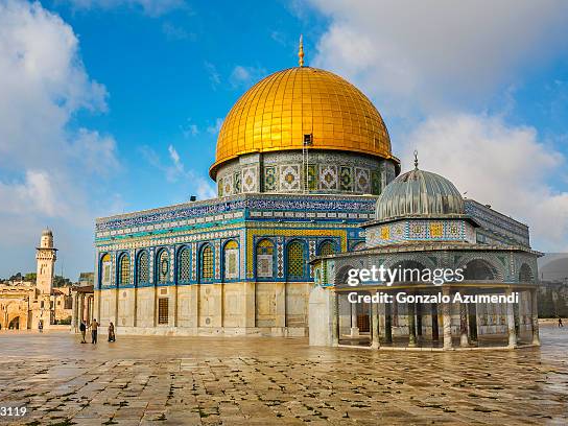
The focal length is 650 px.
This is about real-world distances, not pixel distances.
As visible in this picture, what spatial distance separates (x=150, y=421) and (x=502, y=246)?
16.1 m

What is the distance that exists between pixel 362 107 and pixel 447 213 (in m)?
19.8

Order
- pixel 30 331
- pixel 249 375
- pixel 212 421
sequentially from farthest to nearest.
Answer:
1. pixel 30 331
2. pixel 249 375
3. pixel 212 421

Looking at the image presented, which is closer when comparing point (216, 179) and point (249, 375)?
point (249, 375)

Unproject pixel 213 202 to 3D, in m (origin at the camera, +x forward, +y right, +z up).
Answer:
(36.78, -3.96, 0.62)

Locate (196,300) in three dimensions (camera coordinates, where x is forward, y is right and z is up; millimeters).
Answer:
(36393, -4851, -4850)

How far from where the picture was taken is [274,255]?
34.8m

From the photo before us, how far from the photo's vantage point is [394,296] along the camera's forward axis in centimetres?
2575

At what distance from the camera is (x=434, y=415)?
9036 millimetres

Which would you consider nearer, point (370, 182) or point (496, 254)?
point (496, 254)

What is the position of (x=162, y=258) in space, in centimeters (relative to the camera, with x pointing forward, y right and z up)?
(3918, -729, -272)

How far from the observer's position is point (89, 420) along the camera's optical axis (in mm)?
8694

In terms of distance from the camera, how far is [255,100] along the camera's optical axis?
138ft

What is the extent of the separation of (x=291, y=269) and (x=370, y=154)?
10.2 m

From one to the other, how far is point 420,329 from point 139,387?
62.4 feet

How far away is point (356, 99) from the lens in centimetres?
4255

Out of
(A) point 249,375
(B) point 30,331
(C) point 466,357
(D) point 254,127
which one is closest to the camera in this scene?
(A) point 249,375

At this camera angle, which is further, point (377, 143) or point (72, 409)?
point (377, 143)

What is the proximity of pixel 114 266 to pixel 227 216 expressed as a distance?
9.95 meters

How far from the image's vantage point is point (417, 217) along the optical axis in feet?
76.9

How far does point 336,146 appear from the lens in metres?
39.6

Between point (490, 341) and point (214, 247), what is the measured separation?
16.1 m

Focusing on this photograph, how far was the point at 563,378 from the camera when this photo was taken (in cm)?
1326
